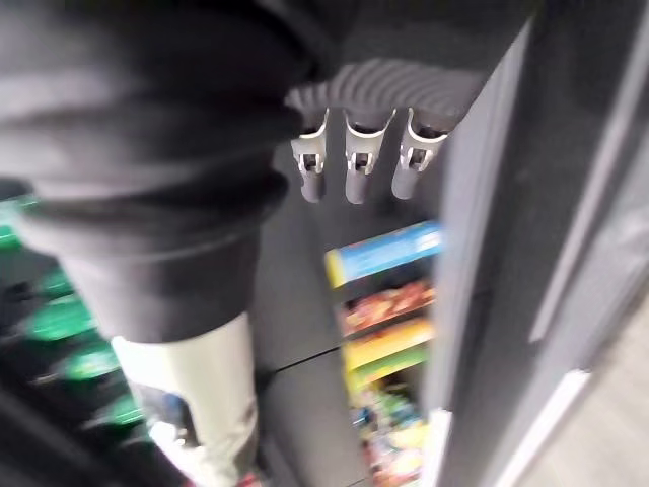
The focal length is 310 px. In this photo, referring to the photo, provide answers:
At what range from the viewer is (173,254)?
6.5 centimetres

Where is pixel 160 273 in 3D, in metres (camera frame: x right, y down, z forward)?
(-0.036, 0.004, 0.071)

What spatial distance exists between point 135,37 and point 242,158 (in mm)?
26

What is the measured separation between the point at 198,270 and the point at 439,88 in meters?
0.072

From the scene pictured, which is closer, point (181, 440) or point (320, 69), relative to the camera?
point (320, 69)

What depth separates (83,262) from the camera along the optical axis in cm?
6.6

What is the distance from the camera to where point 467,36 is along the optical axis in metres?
0.060

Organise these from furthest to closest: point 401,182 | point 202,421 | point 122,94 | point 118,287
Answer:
point 401,182, point 202,421, point 118,287, point 122,94

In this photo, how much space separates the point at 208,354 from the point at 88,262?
4.6cm

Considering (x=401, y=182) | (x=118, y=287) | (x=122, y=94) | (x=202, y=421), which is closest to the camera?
(x=122, y=94)

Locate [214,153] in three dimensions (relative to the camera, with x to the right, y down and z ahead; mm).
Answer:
(-18, -19, 56)

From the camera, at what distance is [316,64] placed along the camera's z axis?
2.48 inches

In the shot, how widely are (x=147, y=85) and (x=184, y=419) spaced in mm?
110

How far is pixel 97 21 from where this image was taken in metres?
0.039

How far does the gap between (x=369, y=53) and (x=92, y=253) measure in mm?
68

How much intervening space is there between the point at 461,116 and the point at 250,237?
0.226 ft

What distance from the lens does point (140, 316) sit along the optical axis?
81mm

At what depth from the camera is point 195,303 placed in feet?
0.271

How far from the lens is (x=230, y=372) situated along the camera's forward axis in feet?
0.356

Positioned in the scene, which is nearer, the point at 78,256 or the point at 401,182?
the point at 78,256

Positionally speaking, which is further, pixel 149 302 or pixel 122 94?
pixel 149 302

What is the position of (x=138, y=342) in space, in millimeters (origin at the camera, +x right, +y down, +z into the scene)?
(-51, 25, 89)

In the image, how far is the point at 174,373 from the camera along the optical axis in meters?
0.098
